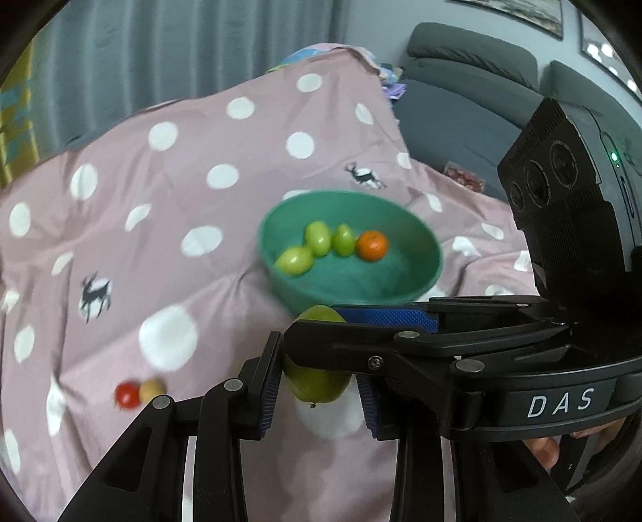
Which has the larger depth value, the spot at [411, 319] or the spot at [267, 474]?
The more distant is the spot at [267, 474].
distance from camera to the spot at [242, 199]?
The camera is 43.6 centimeters from the spot at [242, 199].
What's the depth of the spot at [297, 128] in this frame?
Estimated at 52.6 centimeters.
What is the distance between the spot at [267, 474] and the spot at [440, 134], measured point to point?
My estimate is 84.4 centimeters.
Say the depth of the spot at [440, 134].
The spot at [440, 134] sits about 59.6 centimeters away.
